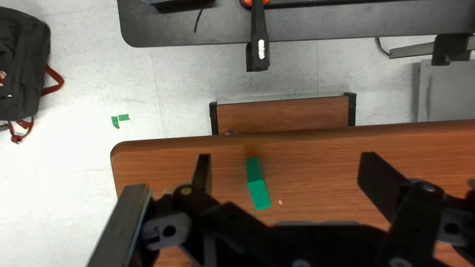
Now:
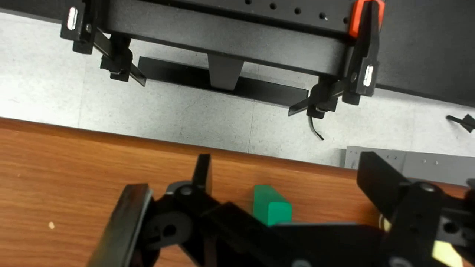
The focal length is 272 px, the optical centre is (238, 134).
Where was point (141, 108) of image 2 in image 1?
[209, 68]
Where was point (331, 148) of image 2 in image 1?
[402, 64]
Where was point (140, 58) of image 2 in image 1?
hidden
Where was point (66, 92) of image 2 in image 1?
[138, 69]
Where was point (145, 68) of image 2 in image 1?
hidden
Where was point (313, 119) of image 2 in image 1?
[380, 39]
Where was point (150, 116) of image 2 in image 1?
[218, 73]
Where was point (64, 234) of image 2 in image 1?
[289, 207]
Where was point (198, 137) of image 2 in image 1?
[267, 83]
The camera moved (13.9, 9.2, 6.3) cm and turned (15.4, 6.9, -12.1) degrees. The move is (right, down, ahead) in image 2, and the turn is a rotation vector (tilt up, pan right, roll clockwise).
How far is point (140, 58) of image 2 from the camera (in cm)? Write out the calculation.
Same point in image 1: hidden, so can't triangulate
Depth ≈ 94.9 cm
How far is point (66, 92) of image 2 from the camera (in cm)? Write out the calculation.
Same point in image 1: (138, 69)
Lens distortion: small
With the camera's turn undone = (138, 69) rotated by (-15.4, -6.9, 12.1) degrees = (112, 118)
Disparity in x = 112 − 66 = 46 px
Pixels from centre = 112 − 238 = -126 px
Depth = (focal length × move right − pixels from centre × move ahead) ÷ disparity = (272 × 13.9 − (-126) × 6.3) ÷ 46 = (3780.8 − (-793.8)) ÷ 46 = 4574.6 ÷ 46 = 99.4 cm
